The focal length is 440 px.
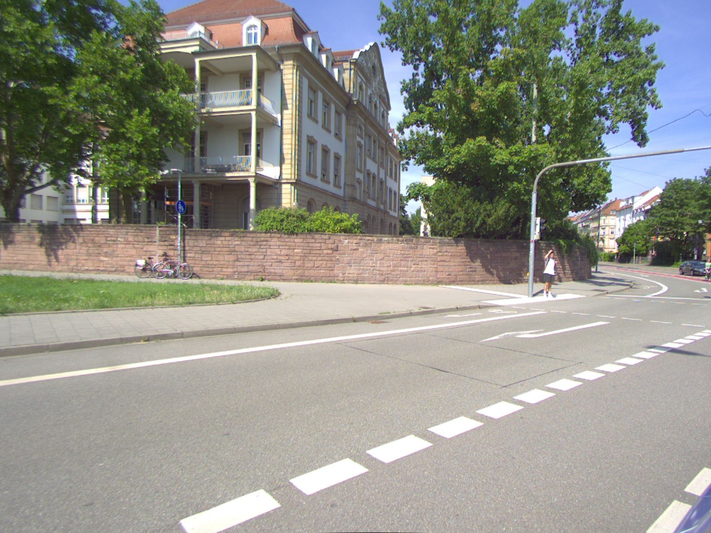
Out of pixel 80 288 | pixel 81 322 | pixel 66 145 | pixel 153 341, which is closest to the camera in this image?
pixel 153 341

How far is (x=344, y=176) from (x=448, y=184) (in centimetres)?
2145

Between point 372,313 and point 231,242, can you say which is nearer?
point 372,313

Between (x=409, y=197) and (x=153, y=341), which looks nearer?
(x=153, y=341)

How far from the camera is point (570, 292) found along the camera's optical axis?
1973 centimetres

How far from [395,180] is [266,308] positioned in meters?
55.2

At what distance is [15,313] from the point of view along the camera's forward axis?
917cm

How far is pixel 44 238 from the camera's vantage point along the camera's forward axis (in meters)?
21.9

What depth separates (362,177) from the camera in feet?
152

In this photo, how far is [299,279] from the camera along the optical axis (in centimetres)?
2024

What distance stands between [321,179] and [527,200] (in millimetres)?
17573

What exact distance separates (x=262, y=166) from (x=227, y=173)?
2.40m

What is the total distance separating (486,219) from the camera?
68.9ft

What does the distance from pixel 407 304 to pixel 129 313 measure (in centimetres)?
723

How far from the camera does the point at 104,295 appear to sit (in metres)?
11.1

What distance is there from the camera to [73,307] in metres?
10.1

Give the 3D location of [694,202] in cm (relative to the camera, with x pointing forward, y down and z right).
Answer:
(6347, -922, 5061)

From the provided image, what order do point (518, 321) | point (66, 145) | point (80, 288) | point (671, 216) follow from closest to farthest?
1. point (518, 321)
2. point (80, 288)
3. point (66, 145)
4. point (671, 216)

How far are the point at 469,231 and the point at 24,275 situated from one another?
67.0 feet

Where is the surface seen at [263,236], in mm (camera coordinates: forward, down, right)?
(20011, -1310, -4106)

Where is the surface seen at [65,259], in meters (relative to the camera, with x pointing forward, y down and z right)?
(21.61, -0.31, -13.74)

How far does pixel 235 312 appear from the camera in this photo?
10.6 metres

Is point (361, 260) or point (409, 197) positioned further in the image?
point (409, 197)
